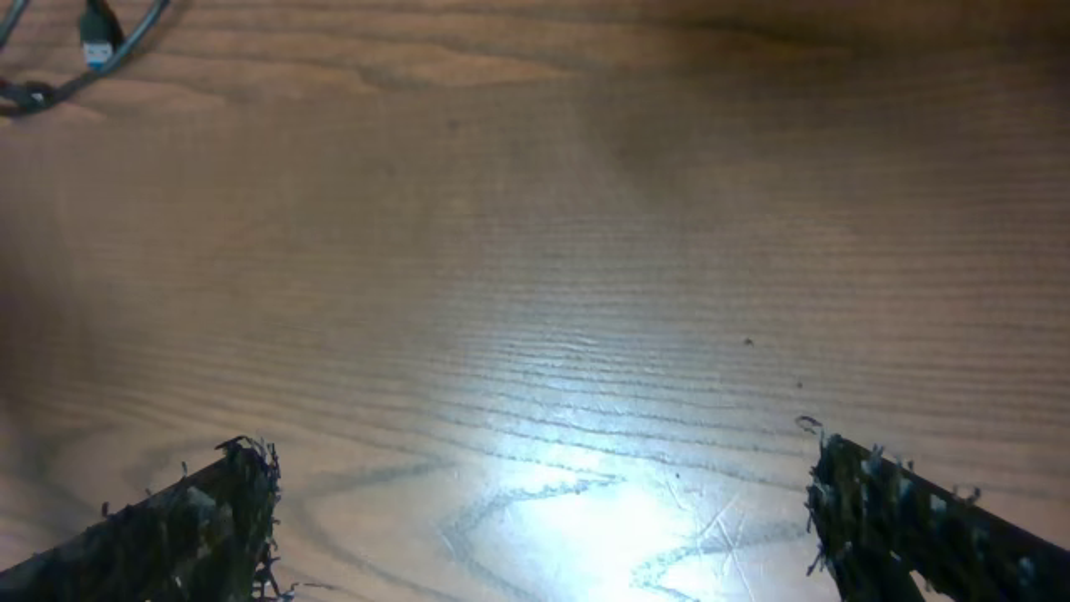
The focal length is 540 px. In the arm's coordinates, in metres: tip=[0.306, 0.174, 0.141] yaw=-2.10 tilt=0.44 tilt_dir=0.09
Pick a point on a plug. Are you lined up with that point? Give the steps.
Plug: at (109, 39)
Going straight down, the gripper lands at: (622, 353)
Gap right in the image ≈ -0.275 m
Gap up in the image ≈ 0.159 m
Image right, in the arm's axes = (cos(yaw), sin(yaw)) = (cos(-2.10), sin(-2.10)) = (-0.505, -0.863)
Image up, in the arm's axes = (-sin(yaw), cos(yaw)) = (0.863, -0.505)
Move = gap right × image right + gap up × image up = -0.275 × (-0.505, -0.863) + 0.159 × (0.863, -0.505) = (0.276, 0.157) m
New position = tip + move = (0.306, 0.174) + (0.276, 0.157) = (0.582, 0.331) m
Distance to move = √(0.276² + 0.157²) = 0.318 m
Lined up (within 0.02 m)? 0.318 ≥ 0.02, so no
